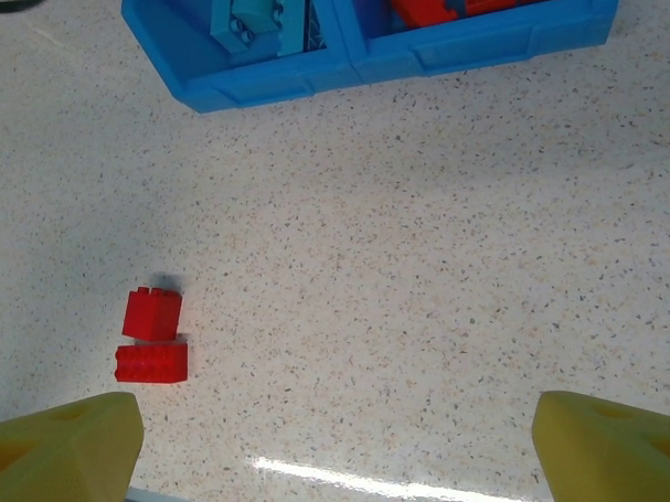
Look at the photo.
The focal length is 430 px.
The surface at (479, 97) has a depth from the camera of thirty-one centimetres.
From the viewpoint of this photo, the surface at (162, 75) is thirty-three centimetres away.
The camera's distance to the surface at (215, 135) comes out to forty centimetres.
